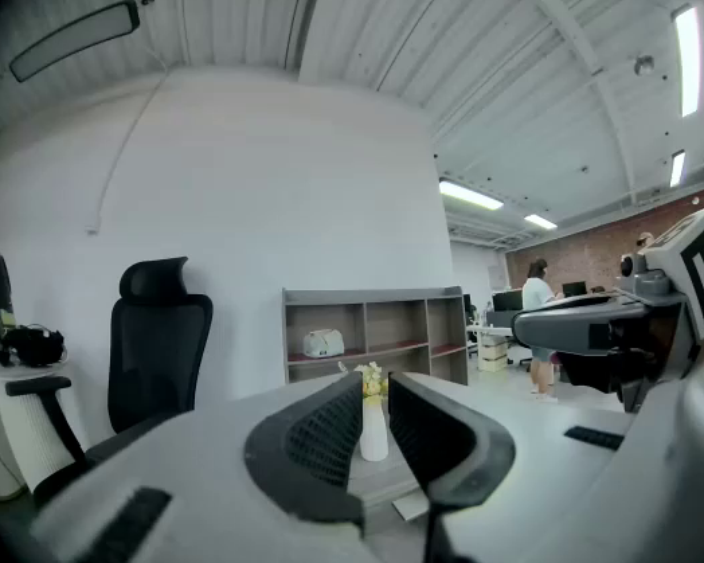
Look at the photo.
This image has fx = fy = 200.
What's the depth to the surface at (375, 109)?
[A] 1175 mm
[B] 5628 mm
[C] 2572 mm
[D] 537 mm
[A]
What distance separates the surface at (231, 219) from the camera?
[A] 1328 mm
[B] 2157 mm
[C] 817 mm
[C]
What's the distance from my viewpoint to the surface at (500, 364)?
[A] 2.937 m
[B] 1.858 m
[A]
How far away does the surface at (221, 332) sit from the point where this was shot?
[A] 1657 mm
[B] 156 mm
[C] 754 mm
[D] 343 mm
[C]
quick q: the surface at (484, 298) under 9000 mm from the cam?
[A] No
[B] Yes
[B]
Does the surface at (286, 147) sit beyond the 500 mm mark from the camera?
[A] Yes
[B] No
[A]
